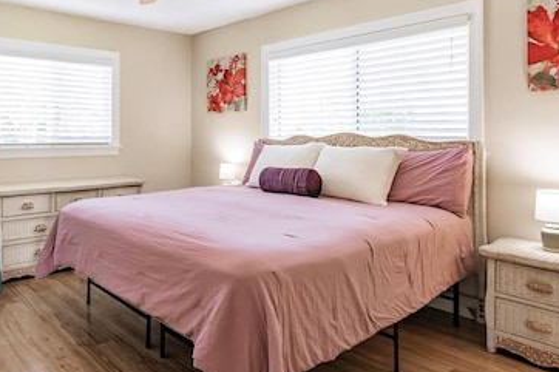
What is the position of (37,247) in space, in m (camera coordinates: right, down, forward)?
(-2.15, 0.56, 3.72)

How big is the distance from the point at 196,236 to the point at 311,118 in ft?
7.74

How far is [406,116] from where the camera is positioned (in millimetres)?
3723

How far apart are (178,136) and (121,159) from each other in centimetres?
83

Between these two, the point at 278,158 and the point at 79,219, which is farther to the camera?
the point at 278,158

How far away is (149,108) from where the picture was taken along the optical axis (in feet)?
16.4

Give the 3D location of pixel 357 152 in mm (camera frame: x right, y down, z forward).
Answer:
(556, -268, 3544)

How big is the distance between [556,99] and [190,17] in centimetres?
319

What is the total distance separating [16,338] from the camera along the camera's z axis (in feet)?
8.62

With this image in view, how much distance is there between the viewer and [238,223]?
2.54 m

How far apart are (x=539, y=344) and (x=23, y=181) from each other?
13.4 feet

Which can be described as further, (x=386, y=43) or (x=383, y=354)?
(x=386, y=43)

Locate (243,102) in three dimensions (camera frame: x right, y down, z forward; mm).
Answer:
(-413, -912, 4833)

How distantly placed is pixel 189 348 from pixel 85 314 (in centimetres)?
87

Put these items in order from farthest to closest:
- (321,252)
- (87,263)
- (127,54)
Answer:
(127,54) > (87,263) > (321,252)

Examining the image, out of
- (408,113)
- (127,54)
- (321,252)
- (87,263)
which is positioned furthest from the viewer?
(127,54)

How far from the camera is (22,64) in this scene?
389 cm

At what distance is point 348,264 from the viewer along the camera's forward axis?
7.15 feet

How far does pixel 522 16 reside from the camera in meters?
3.16

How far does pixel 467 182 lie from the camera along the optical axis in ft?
10.7

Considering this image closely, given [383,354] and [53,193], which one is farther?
[53,193]

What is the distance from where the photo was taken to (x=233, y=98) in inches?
193

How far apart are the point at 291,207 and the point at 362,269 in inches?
35.0
